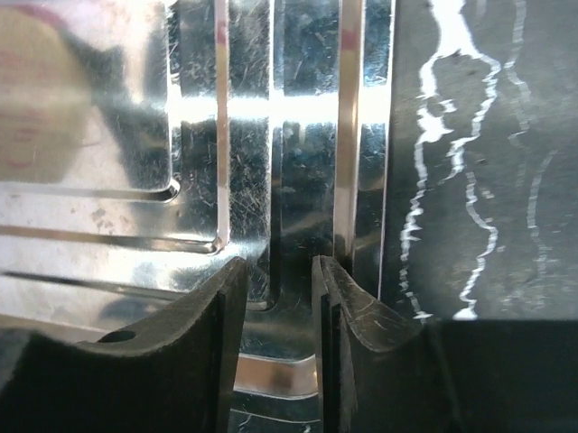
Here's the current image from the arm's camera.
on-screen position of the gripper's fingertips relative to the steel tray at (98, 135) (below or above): Below
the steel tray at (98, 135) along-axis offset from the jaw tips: 5.4 cm
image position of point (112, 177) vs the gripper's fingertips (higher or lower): Higher
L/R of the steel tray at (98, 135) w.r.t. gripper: Left
